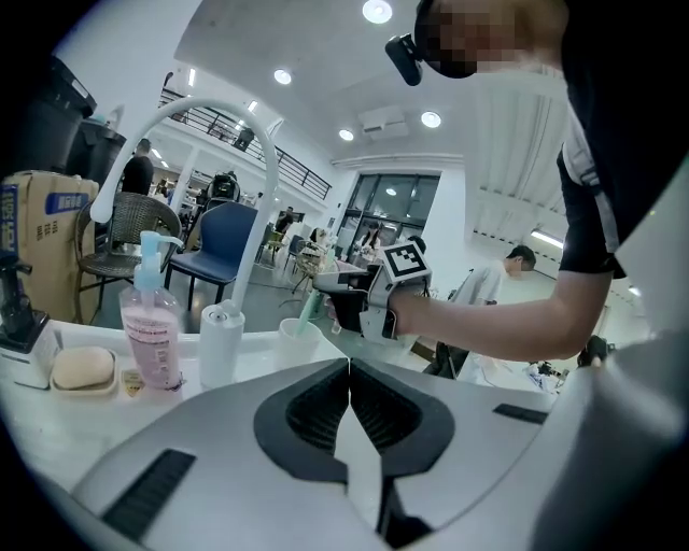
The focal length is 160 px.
Query: Tell me the distance from the camera to the point at (407, 207).
1) 2.1 metres
2) 4.9 metres
3) 3.2 metres
4) 7.6 metres
Result: 2) 4.9 metres
Query: If you stretched a string from the small white can at (221, 345) straight to the cup at (287, 340), how long would it be in m? A rough figure will do.
Result: 0.1 metres.
Query: Estimate the camera's range to the point at (402, 199).
1) 2.5 metres
2) 5.1 metres
Result: 2) 5.1 metres
